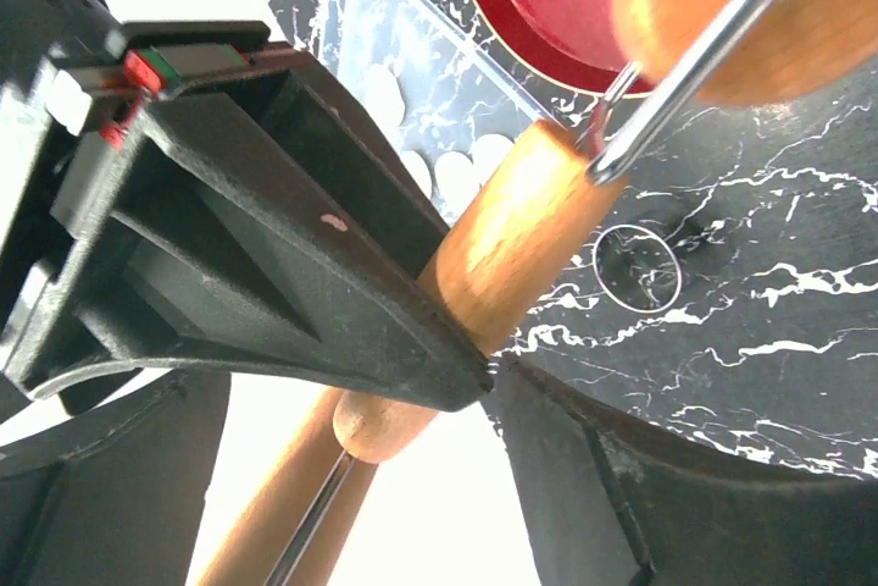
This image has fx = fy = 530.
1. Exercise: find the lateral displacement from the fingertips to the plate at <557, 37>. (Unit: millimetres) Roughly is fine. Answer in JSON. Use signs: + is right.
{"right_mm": 143}
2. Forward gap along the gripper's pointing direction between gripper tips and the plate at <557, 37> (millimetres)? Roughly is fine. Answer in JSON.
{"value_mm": 317}
